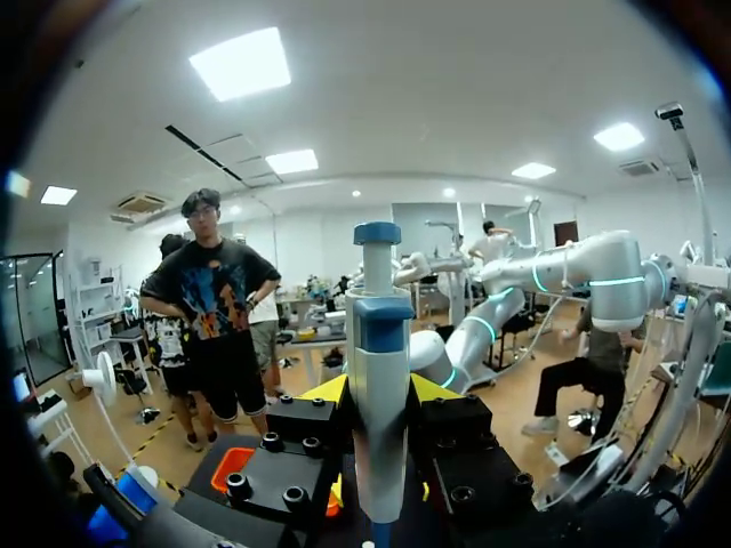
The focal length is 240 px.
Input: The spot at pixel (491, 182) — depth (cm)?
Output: 380.9 centimeters
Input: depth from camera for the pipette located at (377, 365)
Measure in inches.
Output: 3.4 inches
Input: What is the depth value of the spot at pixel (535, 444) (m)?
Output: 1.132 meters
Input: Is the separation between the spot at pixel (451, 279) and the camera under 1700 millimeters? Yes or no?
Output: no
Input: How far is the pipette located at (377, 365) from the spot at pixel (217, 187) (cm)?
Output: 397.6 centimeters
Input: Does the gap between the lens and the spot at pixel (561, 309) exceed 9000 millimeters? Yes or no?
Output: no
